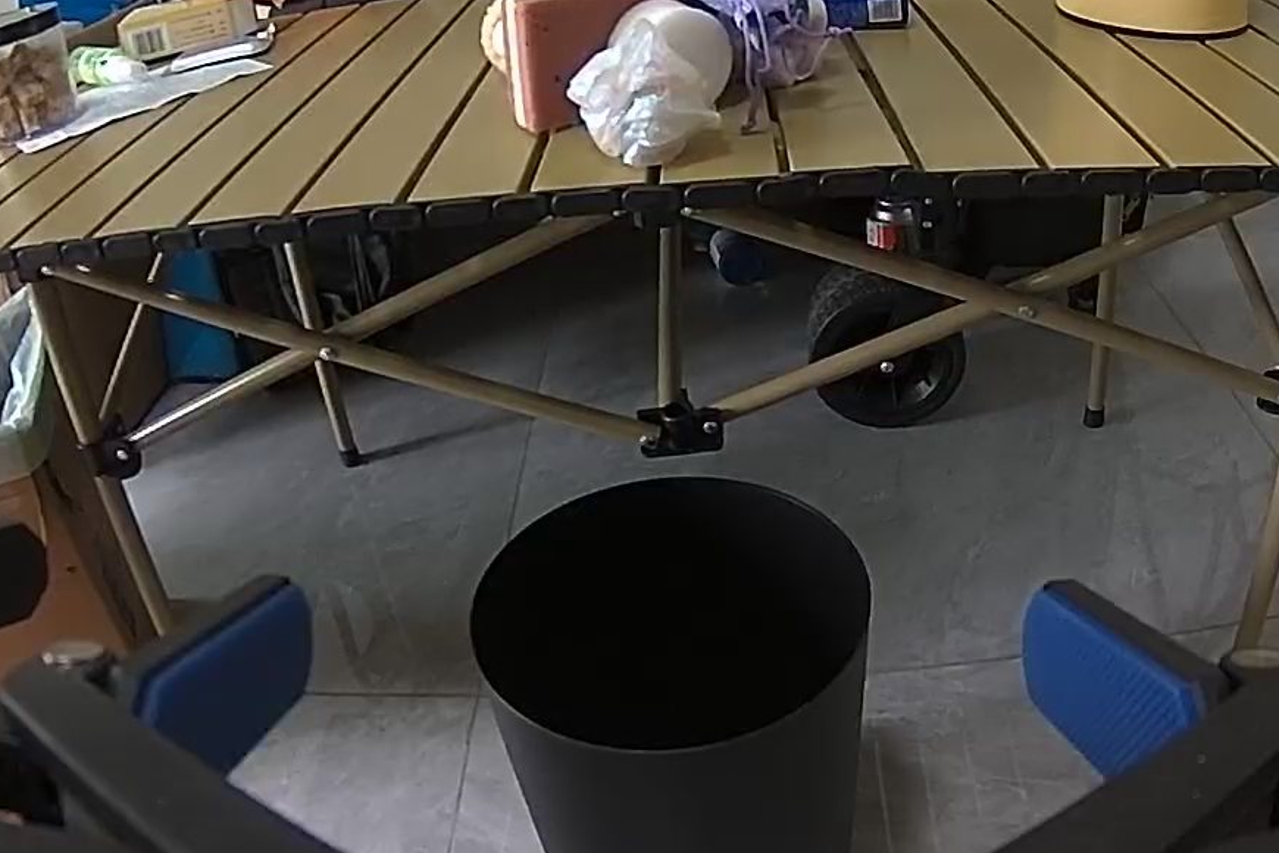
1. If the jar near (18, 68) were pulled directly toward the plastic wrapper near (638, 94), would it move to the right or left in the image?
right
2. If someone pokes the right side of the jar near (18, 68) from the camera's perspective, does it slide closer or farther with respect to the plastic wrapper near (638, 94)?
farther
